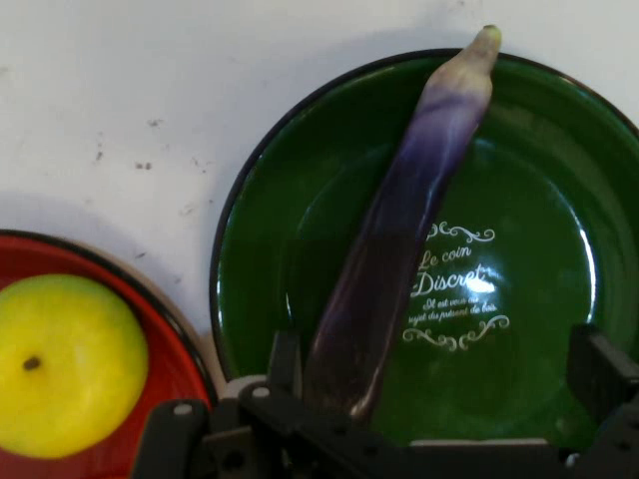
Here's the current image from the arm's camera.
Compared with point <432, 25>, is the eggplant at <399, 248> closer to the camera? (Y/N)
Y
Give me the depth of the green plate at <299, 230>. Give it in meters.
0.317 m
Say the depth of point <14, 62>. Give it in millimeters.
347 mm
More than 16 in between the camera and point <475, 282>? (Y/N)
N
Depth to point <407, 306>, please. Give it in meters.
0.315 m
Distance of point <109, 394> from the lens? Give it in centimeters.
27.1 cm
